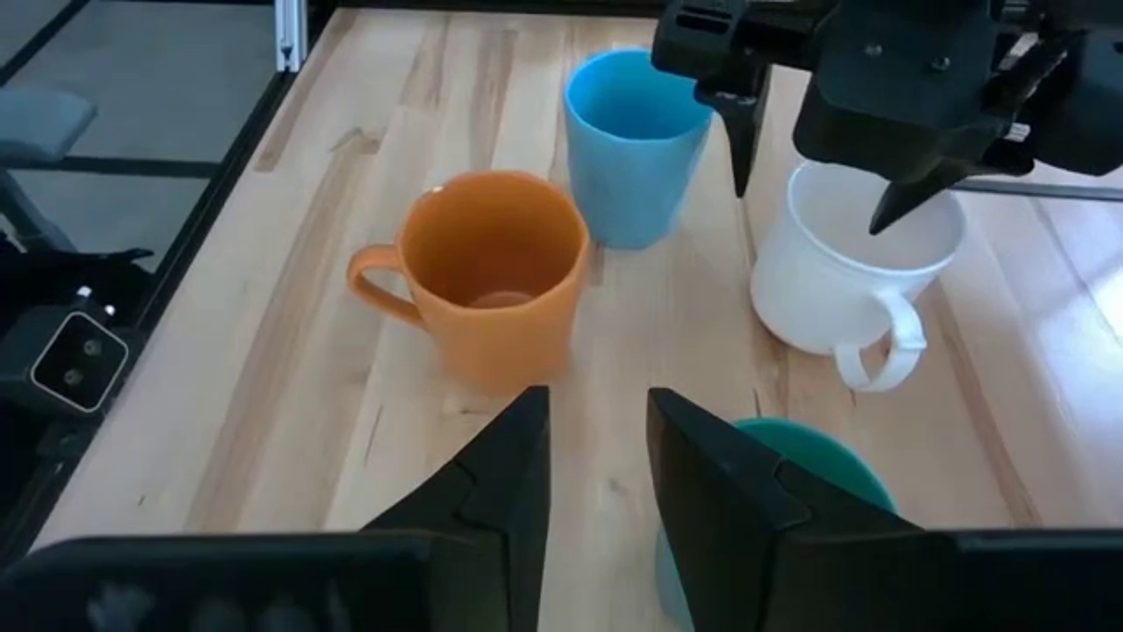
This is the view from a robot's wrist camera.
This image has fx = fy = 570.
Query: Report the longest visible dimension of the blue mug at (637, 122). Give it in inches. Leave out the unit.
Result: 4.7
Query: Is the orange mug at (488, 253) or is the blue mug at (637, 122) the farther one from the camera?
Result: blue mug
Query: Kindly provide the distance between the orange mug at (488, 253) and the white mug at (839, 278). Give it in inches. Leave out the unit.
Result: 6.9
Query: Can you estimate how wide the blue mug at (637, 122) actually is in inches? Leave out the unit.
Result: 2.9
Query: How much distance lies between the blue mug at (637, 122) and the teal cup at (809, 448), point to point in inches? Leave out the unit.
Result: 9.4
